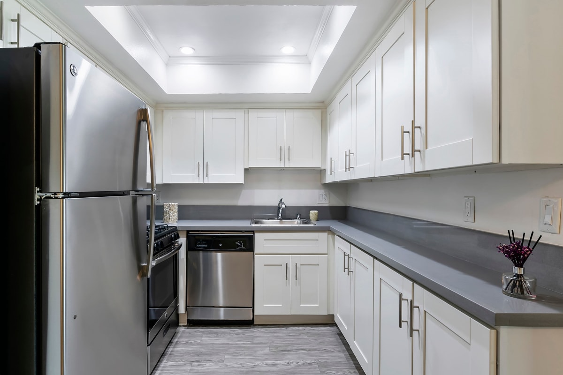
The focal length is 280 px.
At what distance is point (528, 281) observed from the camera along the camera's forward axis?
84 cm

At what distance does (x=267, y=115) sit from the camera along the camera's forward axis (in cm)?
285

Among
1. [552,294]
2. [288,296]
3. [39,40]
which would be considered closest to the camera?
[552,294]

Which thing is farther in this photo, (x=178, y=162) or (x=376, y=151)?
(x=178, y=162)

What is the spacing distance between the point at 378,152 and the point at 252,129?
155cm

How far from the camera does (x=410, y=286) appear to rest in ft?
3.79

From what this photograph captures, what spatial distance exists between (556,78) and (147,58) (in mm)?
2326

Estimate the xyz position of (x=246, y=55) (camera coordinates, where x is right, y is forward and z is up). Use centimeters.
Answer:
(-32, 257, 121)

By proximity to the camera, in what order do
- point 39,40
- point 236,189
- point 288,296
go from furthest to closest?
point 236,189 > point 288,296 > point 39,40

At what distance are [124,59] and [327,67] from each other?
1.41 meters

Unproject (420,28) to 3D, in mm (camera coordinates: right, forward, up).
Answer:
(584, 1187, 669)

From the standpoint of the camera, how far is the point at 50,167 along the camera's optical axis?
0.88 meters

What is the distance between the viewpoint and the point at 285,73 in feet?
8.48

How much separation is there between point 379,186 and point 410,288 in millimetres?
1255

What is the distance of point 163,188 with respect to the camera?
3.05 m

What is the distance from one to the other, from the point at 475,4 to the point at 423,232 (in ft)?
3.79

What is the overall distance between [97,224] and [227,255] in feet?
4.88

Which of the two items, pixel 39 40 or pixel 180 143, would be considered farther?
pixel 180 143

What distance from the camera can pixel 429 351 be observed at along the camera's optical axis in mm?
1031

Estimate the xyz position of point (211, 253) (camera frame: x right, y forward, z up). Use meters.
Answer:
(-0.61, 2.46, -0.58)

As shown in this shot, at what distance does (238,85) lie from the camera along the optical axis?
2590 millimetres

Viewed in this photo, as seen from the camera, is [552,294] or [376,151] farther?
[376,151]

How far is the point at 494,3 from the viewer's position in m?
0.82
